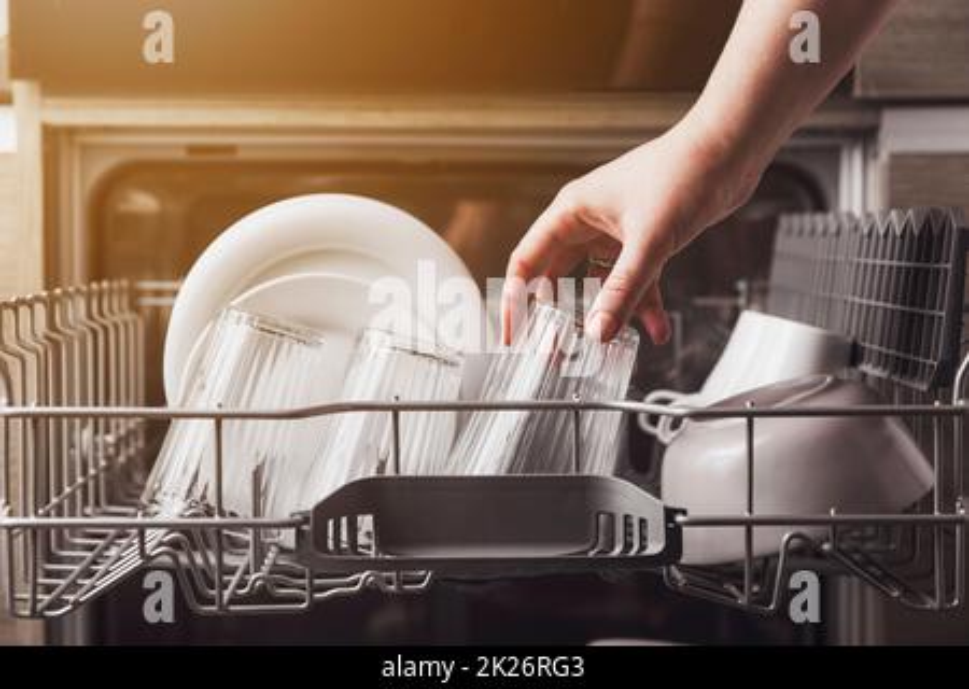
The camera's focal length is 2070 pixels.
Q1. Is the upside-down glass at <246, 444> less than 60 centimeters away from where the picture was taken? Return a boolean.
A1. False

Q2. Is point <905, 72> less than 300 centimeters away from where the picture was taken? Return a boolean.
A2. True

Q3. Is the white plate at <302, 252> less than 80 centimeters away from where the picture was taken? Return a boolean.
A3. False

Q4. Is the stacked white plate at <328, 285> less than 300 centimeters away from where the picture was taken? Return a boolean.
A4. True

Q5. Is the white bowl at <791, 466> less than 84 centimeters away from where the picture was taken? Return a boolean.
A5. False

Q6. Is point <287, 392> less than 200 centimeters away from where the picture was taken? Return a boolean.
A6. True

